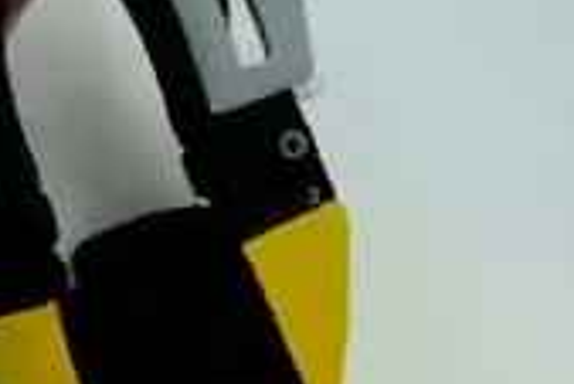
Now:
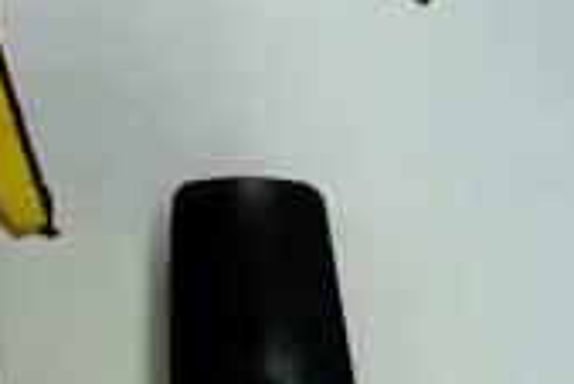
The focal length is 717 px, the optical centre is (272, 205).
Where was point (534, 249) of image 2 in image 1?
[510, 258]
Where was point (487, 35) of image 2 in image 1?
[468, 17]
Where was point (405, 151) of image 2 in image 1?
[384, 151]
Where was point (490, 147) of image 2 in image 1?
[469, 146]
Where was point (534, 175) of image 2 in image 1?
[513, 176]
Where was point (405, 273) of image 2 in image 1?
[382, 286]
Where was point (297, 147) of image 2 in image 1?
hidden
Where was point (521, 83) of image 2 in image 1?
[502, 72]
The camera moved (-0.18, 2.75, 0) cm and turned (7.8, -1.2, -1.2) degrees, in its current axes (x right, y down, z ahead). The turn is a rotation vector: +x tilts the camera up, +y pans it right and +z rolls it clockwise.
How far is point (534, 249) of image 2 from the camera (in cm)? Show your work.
In image 1: (510, 258)
Lens distortion: too large to triangulate
Depth ≈ 17.1 cm
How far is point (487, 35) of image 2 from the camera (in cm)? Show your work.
In image 1: (468, 17)
Lens distortion: too large to triangulate
Depth ≈ 22.9 cm
